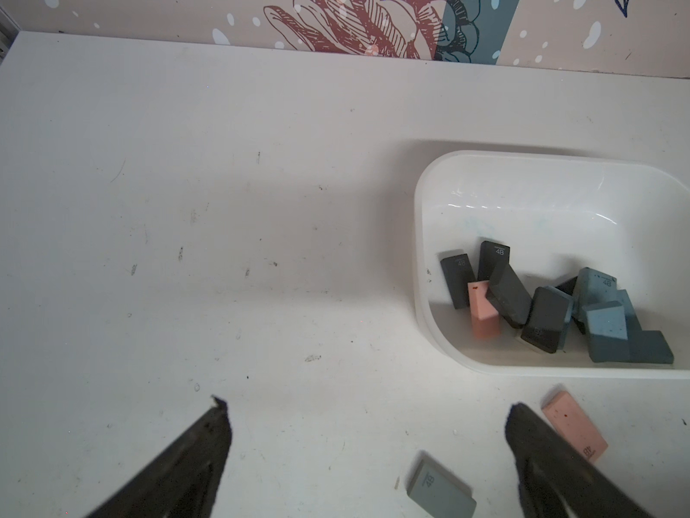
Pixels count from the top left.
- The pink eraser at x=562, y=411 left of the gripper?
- Nope
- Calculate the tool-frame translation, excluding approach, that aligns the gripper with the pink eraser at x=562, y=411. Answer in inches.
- Right: 6.3in, down: 4.9in
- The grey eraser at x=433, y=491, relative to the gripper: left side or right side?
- Right
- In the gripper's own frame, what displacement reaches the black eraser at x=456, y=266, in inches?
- Right: 3.3in, down: 1.6in, forward: 6.6in
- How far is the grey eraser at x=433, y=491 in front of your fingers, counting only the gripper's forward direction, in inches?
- 2.1in
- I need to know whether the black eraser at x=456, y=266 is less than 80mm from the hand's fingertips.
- Nope
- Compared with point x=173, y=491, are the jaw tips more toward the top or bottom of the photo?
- Top
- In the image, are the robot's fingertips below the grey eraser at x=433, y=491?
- Nope
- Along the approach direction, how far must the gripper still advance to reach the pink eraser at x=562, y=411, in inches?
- 3.6in
